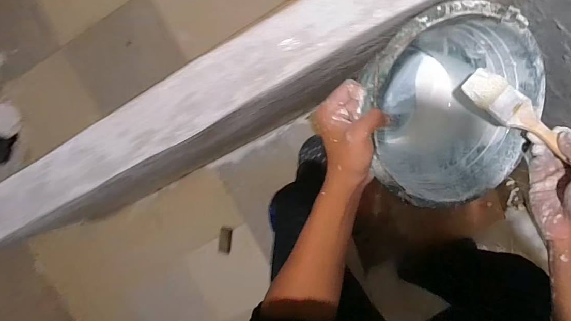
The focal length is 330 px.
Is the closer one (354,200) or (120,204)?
(354,200)

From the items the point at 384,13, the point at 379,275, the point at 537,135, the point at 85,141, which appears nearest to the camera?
the point at 537,135

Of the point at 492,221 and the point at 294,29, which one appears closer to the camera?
the point at 294,29

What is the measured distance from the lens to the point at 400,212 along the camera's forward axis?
1126 millimetres

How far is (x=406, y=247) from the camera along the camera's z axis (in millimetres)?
1126

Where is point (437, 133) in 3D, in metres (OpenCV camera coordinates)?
(0.256, -0.046, 0.534)

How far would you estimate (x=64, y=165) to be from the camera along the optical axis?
652mm

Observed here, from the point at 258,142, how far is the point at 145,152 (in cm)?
63.6

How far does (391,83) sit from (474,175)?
0.628 feet

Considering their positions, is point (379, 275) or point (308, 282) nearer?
point (308, 282)

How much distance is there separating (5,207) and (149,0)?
34.35 inches

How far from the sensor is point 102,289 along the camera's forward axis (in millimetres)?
1480

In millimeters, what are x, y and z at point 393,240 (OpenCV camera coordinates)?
(375, 272, 1132)

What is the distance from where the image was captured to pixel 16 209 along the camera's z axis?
734 mm

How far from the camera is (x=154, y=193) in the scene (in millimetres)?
1280

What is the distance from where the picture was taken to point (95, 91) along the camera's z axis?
4.134 ft

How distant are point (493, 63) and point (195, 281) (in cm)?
135.5

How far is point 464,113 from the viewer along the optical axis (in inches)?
20.04

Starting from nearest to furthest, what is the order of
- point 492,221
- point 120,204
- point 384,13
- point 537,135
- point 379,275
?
point 537,135, point 384,13, point 492,221, point 379,275, point 120,204

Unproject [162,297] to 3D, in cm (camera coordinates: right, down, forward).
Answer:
(-51.0, 57.3, 150.0)

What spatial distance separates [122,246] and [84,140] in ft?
2.977

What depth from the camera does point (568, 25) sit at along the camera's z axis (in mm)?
476

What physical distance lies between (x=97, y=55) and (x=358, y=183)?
118.1 cm
